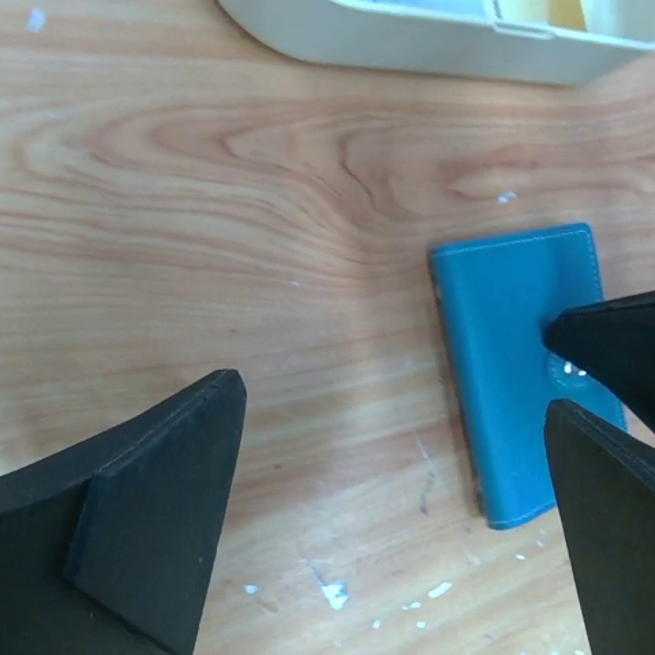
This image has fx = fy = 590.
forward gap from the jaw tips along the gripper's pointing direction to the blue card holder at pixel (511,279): 3.0 in
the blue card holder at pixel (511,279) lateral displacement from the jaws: 1.7 in to the right
